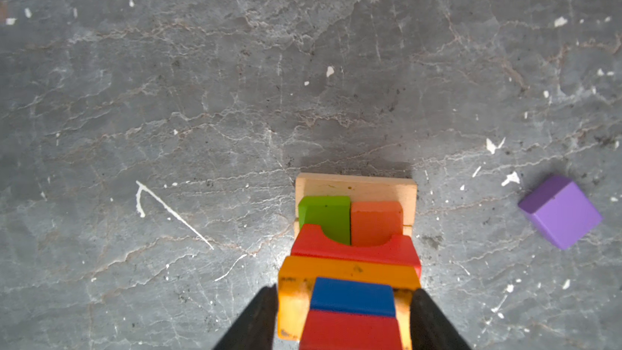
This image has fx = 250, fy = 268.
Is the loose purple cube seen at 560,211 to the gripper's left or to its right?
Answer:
right
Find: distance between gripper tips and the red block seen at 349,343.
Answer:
2.1 cm
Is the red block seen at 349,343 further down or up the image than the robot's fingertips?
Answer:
down
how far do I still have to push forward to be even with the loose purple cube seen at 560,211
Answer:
5.6 cm
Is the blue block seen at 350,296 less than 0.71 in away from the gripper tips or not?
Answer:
yes
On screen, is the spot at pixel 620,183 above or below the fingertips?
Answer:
above
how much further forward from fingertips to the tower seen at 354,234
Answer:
4.7 cm
